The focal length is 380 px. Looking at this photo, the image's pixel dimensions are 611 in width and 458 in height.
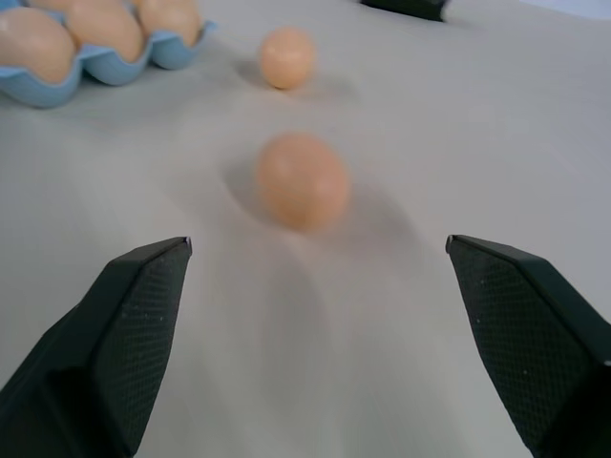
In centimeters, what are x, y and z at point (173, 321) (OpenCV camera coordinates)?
(-3.0, 2.2, 9.0)

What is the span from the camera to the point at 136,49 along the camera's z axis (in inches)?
9.23

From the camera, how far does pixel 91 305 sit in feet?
0.207

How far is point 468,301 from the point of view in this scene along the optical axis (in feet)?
0.307

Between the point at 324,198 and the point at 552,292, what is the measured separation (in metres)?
0.103

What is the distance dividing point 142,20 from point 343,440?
26.8 centimetres

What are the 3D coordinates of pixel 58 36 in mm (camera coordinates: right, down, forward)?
(-130, -103, 201)

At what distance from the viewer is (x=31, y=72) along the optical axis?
19.6 centimetres

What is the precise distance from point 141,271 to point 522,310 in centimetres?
7.3

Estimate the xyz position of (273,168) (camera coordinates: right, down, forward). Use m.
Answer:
(-0.011, -0.025, 0.161)

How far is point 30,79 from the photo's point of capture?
0.196 meters

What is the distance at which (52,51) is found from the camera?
0.649ft

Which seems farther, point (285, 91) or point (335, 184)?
point (285, 91)

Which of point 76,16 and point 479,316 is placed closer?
point 479,316

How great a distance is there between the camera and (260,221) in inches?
7.22

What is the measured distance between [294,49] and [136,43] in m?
0.101

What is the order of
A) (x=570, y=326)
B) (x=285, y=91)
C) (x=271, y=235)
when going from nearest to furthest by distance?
(x=570, y=326)
(x=271, y=235)
(x=285, y=91)

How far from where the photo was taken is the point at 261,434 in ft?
0.366

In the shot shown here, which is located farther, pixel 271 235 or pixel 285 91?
pixel 285 91

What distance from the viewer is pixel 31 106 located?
9.10 inches

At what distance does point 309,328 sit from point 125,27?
21.1 centimetres

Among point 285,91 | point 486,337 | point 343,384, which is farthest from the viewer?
point 285,91

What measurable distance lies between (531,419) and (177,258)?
0.081 metres
